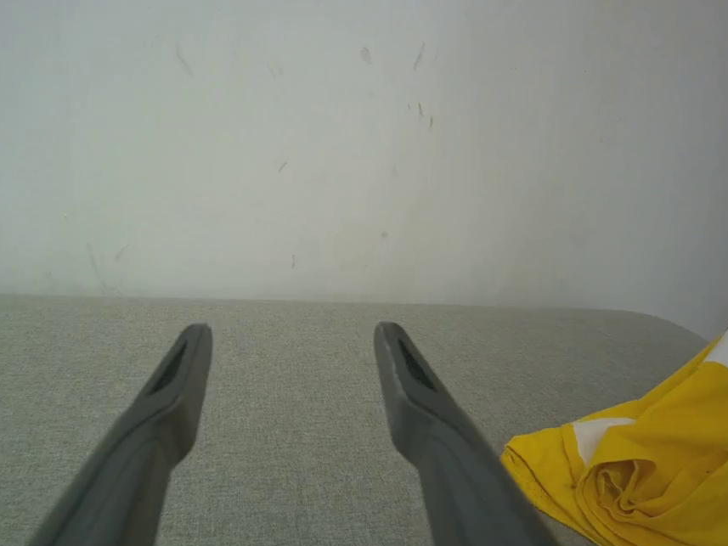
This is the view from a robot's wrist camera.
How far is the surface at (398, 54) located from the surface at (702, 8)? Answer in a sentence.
The real-world distance between the surface at (398, 54) and the surface at (702, 8) is approximately 41 cm.
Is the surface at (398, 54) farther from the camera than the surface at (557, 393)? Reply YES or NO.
YES
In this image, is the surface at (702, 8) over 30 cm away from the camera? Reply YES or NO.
YES
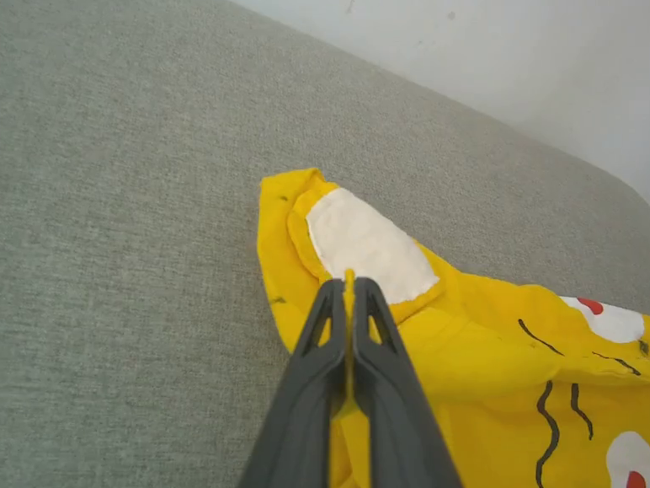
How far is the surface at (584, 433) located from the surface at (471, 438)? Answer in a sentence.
The real-world distance between the surface at (584, 433) and the surface at (471, 438) is approximately 9 cm.
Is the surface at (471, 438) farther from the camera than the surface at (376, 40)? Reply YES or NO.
NO
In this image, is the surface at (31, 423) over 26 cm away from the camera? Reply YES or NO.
NO
